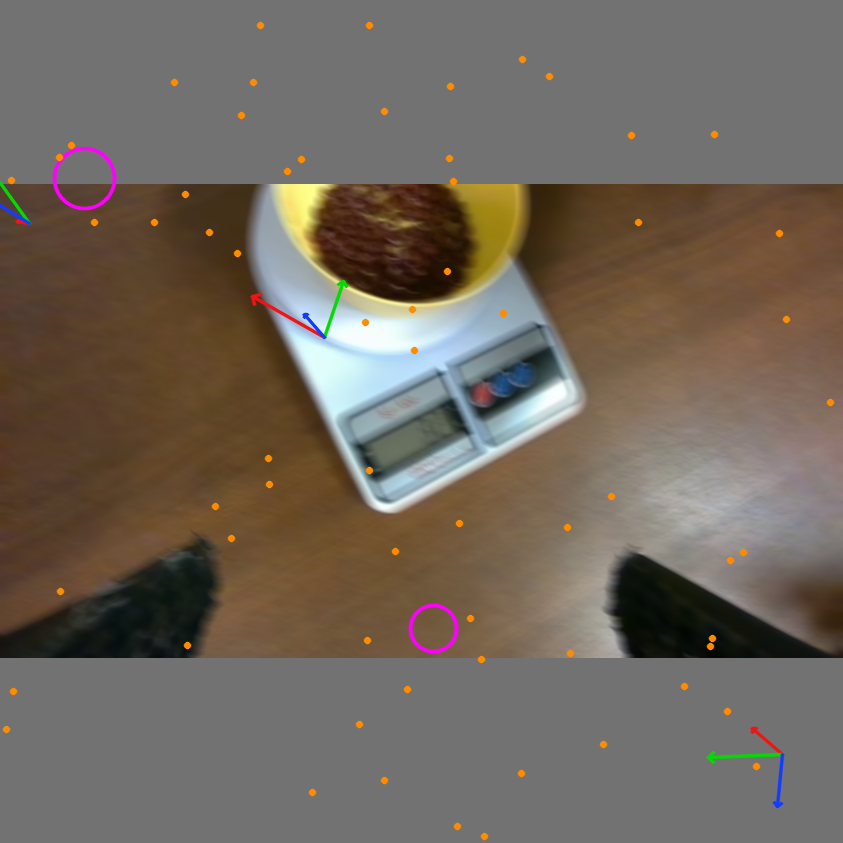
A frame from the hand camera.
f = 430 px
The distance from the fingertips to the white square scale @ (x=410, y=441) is 16 centimetres.
